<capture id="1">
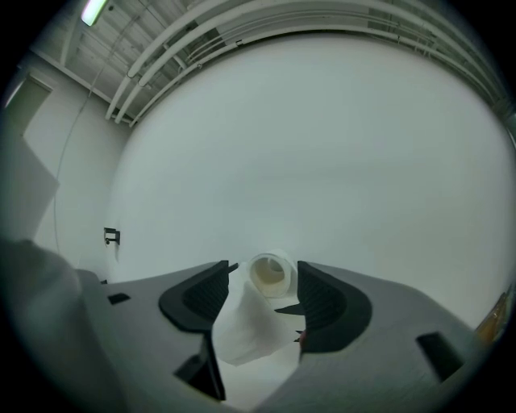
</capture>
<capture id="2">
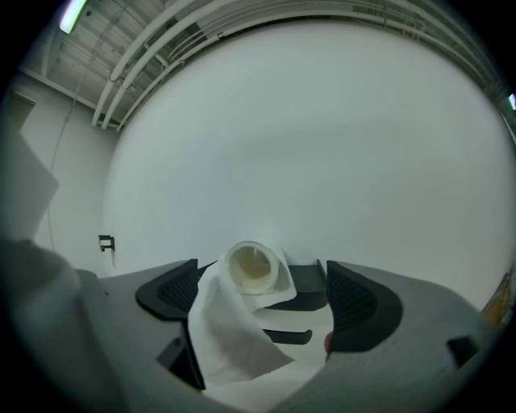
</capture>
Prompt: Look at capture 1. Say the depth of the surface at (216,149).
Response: about 13.6in

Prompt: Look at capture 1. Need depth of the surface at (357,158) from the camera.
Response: about 8.3in

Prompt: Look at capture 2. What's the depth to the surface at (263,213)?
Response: about 8.6in

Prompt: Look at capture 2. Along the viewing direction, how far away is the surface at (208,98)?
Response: about 13.4in

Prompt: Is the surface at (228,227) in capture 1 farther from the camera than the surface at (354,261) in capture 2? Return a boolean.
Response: true

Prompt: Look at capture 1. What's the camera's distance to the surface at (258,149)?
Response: about 11.6in

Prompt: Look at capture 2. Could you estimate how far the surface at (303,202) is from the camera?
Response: about 7.8in

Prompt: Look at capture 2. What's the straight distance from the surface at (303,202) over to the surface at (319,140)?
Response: about 5.1in

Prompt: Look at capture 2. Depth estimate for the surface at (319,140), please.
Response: about 8.1in

